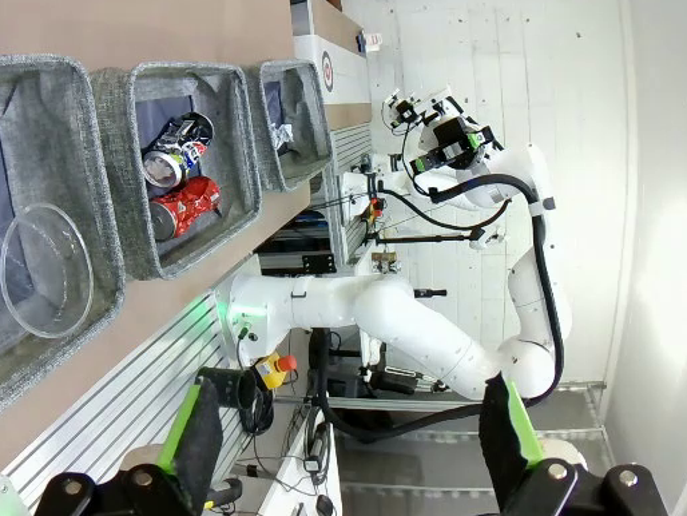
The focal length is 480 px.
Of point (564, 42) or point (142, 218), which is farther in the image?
point (564, 42)

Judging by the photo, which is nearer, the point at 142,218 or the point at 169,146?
the point at 142,218

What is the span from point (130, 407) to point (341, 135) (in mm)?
1780

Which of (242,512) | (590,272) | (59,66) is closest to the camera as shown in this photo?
(59,66)

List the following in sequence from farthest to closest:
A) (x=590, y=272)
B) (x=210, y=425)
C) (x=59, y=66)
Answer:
(x=590, y=272) > (x=59, y=66) > (x=210, y=425)

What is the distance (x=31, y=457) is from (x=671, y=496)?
131.93 inches

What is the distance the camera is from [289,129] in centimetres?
98.0

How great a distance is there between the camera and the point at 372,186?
222.1 cm

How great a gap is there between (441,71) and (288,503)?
3.408 metres

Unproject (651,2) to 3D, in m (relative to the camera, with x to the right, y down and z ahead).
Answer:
(2.191, -1.804, 2.581)

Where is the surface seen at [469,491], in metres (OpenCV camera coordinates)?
(0.895, 1.615, 3.033)

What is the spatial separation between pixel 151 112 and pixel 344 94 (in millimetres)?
1874

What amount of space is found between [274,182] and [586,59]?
352.1cm

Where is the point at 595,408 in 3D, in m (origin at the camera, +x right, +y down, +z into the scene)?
(2.315, 1.353, 3.872)

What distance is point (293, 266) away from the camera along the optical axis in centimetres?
225.5

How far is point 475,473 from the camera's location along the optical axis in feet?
10.364

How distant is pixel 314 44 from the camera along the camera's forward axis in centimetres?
183.4

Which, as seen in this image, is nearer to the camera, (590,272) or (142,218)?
(142,218)

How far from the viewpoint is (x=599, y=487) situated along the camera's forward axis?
92 mm

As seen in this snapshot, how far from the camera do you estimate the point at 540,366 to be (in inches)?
34.23

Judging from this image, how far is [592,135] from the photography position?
135.20 inches

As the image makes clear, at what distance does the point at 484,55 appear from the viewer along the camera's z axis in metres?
3.482

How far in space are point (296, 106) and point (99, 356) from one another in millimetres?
685
